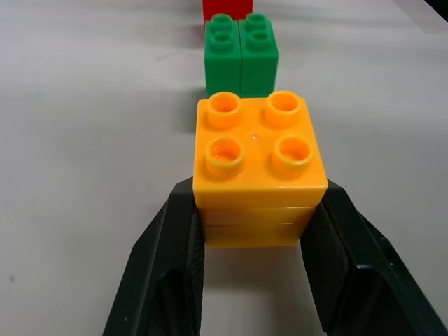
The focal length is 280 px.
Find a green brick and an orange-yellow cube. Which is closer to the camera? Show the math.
Green brick: pixel (259, 45), depth: about 12.2 cm
Orange-yellow cube: pixel (257, 155), depth: about 7.2 cm
Depths: 7.2 < 12.2
Answer: orange-yellow cube
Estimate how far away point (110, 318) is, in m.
0.053
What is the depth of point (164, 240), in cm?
6.4
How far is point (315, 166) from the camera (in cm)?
7.0
